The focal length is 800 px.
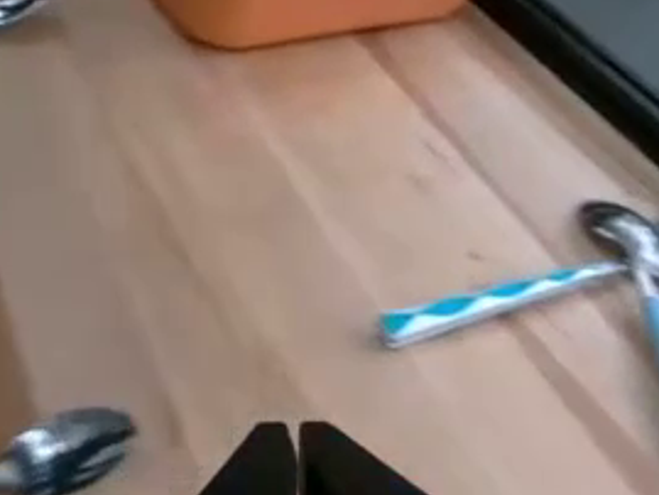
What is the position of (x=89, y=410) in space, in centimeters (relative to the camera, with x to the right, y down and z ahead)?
(-7.8, 5.3, 24.7)

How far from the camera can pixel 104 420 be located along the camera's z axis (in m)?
0.238

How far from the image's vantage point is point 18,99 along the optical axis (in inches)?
14.36

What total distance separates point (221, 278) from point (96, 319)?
5.2cm

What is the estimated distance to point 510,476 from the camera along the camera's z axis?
0.267 meters

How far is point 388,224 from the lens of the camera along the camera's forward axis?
35.1 centimetres

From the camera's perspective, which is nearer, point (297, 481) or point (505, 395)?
point (297, 481)

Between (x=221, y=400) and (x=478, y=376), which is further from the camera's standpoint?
(x=478, y=376)

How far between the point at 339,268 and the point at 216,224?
0.176 ft

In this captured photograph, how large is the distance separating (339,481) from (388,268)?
24.8 cm

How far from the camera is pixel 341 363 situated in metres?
0.288

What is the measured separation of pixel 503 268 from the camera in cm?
34.3

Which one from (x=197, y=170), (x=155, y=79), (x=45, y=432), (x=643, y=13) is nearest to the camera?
(x=45, y=432)

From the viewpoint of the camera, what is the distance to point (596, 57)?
466mm

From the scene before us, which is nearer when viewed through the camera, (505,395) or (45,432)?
(45,432)

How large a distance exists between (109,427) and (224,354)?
0.056 meters

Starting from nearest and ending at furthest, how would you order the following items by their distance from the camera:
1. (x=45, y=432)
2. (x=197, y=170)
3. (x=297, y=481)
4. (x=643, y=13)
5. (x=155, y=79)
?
(x=297, y=481) → (x=45, y=432) → (x=197, y=170) → (x=155, y=79) → (x=643, y=13)

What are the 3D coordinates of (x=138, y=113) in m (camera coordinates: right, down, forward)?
(-0.091, -0.063, 0.374)

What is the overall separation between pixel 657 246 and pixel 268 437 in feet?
0.993

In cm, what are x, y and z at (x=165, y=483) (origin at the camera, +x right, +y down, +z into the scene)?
(-5.1, 7.4, 23.8)

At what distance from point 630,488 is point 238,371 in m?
0.137

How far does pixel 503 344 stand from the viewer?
31.1cm

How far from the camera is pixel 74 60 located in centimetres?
39.7
